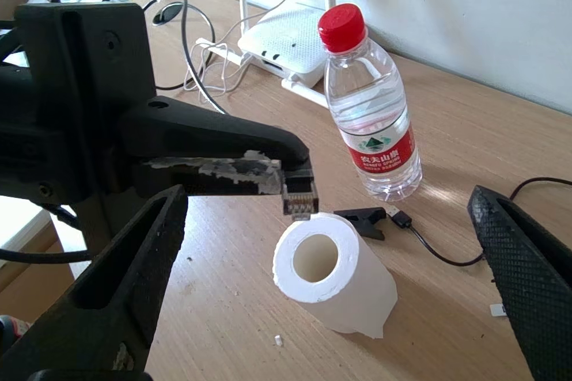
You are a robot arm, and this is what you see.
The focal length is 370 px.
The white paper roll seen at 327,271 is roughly 3 inches across.
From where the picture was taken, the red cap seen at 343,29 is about 11 inches away.
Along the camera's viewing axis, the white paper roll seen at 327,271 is 12 inches out.
